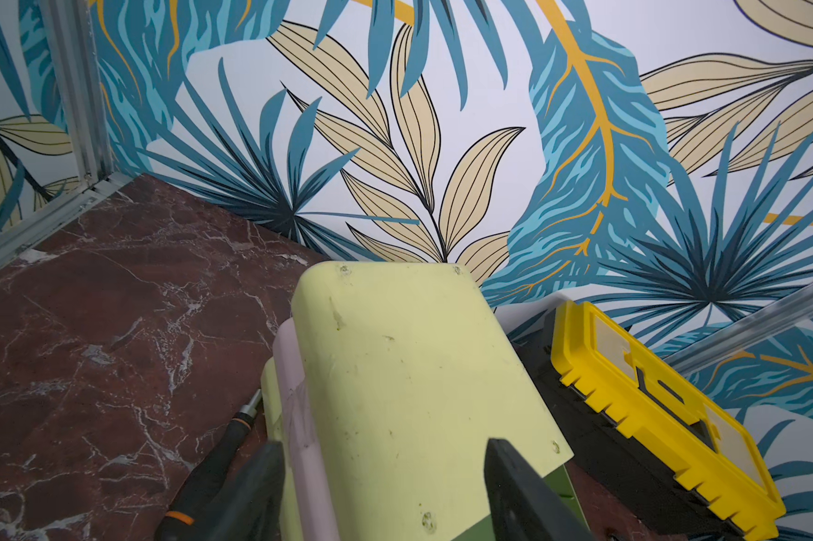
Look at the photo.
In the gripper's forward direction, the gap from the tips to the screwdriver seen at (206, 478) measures 0.12 m.
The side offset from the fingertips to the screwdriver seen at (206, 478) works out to 0.17 m to the left.
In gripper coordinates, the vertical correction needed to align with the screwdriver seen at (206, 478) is 0.21 m down.
